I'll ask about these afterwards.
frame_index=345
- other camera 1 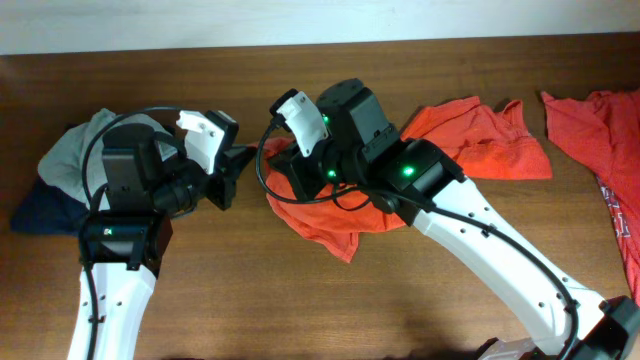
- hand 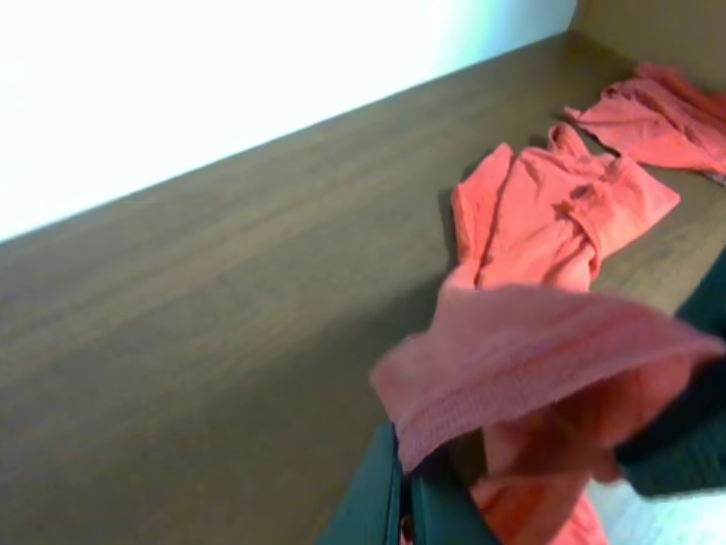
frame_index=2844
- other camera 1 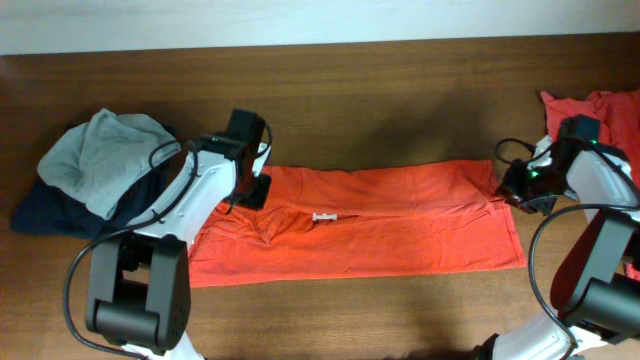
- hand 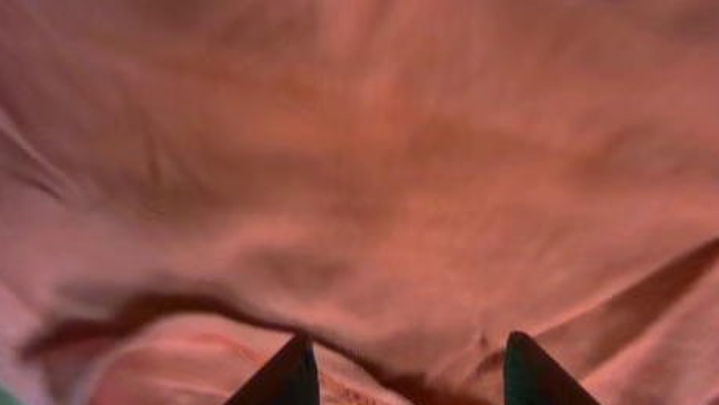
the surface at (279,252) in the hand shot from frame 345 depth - 50.0cm
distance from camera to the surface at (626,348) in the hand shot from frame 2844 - 13.9cm
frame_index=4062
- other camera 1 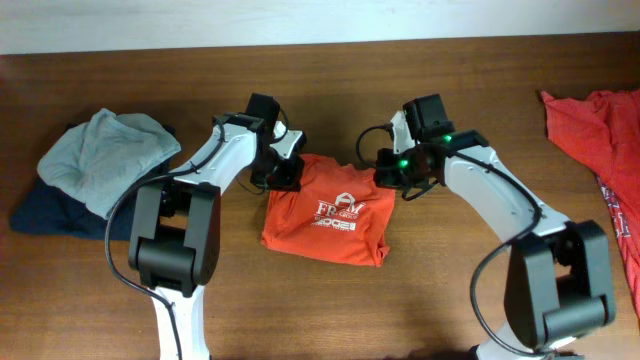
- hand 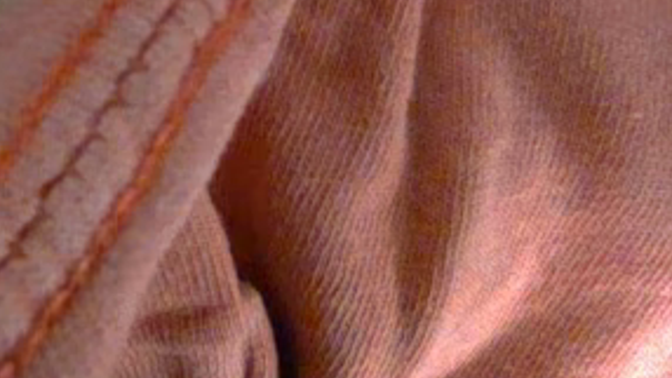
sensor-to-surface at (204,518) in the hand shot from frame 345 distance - 34.3cm
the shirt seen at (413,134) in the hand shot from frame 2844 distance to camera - 12.8cm
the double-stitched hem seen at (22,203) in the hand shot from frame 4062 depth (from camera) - 6.8cm
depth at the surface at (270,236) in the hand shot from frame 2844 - 14.6cm
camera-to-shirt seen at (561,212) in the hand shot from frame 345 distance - 53.6cm
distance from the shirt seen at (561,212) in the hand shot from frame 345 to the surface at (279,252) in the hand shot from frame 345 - 31.3cm
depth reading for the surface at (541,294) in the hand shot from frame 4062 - 10.2cm
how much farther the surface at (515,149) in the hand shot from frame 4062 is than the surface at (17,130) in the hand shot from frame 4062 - 3.0cm
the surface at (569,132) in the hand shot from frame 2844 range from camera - 12.0cm
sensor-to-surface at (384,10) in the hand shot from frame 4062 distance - 9.3cm
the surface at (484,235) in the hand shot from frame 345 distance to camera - 51.7cm
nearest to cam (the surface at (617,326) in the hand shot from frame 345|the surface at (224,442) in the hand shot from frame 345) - The surface at (617,326) in the hand shot from frame 345
